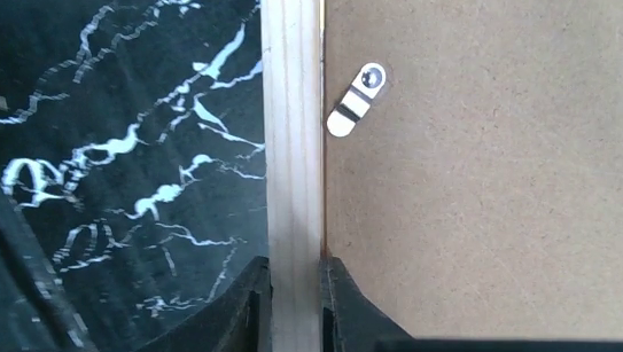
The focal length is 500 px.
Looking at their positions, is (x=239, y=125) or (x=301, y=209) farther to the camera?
(x=239, y=125)

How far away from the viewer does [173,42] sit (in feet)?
0.80

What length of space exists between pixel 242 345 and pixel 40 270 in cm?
25.3

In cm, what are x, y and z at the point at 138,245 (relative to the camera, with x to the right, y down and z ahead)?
(-9.3, 3.8, 26.8)

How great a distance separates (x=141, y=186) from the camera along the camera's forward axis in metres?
0.26

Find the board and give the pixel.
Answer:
[568, 158]

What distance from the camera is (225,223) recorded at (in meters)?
0.26

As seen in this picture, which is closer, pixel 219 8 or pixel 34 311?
pixel 219 8

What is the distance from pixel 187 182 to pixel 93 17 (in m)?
0.09

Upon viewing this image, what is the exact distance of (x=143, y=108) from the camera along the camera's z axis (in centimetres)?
25.2

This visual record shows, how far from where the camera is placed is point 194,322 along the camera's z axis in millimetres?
92

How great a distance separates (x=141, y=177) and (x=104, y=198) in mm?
26

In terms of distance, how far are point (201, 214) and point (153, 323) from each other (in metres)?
0.07

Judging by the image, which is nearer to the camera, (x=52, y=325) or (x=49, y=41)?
(x=49, y=41)

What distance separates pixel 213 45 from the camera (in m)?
0.24

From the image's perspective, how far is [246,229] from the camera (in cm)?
25.3

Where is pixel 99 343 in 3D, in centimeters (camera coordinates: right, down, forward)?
(-12.4, 9.8, 28.6)

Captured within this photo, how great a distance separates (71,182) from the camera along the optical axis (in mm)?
268
